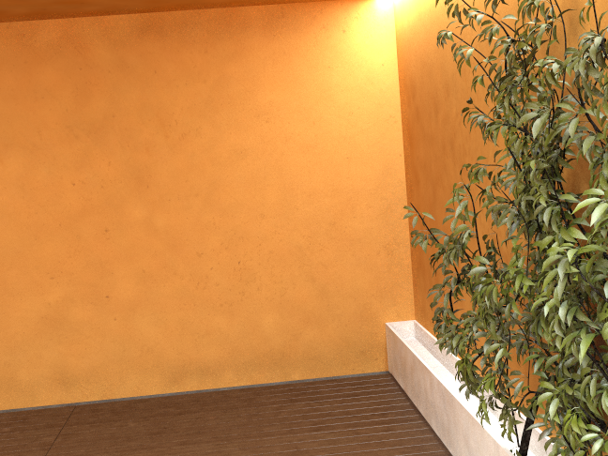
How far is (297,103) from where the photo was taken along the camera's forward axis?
6575mm

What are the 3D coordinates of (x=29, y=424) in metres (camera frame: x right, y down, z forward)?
(-2.01, 1.44, 6.10)

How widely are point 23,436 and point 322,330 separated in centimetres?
239

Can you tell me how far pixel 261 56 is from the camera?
6519 mm

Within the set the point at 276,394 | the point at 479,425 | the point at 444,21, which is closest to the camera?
the point at 479,425

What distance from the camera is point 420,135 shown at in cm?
604

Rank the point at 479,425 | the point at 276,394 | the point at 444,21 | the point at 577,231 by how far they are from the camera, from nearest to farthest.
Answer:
the point at 577,231 < the point at 479,425 < the point at 444,21 < the point at 276,394

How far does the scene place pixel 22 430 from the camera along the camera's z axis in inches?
235

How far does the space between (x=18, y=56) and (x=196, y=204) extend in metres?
1.76

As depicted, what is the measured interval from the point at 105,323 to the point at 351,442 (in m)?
2.39

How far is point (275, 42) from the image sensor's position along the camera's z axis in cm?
652

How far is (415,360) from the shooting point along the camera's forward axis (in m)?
5.71

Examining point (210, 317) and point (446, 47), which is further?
point (210, 317)

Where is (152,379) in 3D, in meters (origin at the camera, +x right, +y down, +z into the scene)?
(-1.21, 1.21, 6.66)

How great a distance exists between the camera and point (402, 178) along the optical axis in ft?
22.0

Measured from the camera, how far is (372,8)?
6.57 meters

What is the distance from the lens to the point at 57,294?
21.4 ft

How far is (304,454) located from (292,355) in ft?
5.63

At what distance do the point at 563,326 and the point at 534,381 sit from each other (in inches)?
55.9

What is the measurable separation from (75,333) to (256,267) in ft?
4.99

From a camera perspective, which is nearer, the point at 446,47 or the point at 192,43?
the point at 446,47

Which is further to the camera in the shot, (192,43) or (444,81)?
(192,43)

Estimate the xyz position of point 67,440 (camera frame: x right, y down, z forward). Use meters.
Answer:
(-1.62, 1.45, 5.68)
